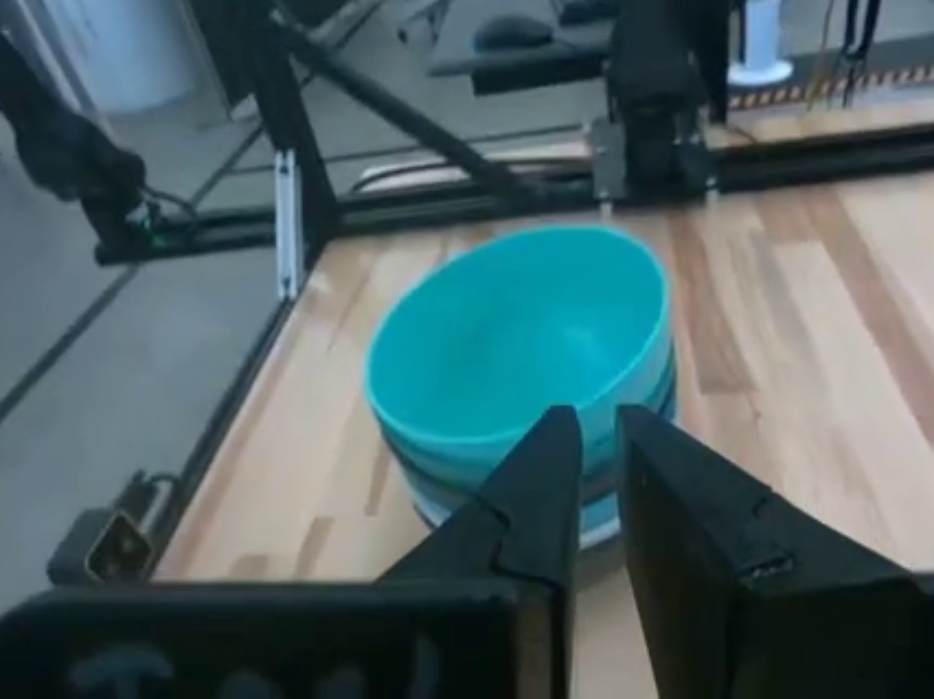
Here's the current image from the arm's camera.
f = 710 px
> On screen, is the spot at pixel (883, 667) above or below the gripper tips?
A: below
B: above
A: below
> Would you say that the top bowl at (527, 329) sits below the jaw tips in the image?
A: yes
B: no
B: no
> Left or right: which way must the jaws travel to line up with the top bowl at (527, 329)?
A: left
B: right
A: left
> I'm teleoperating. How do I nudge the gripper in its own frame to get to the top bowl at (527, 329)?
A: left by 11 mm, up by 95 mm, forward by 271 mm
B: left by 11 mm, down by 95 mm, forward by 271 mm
B: left by 11 mm, down by 95 mm, forward by 271 mm
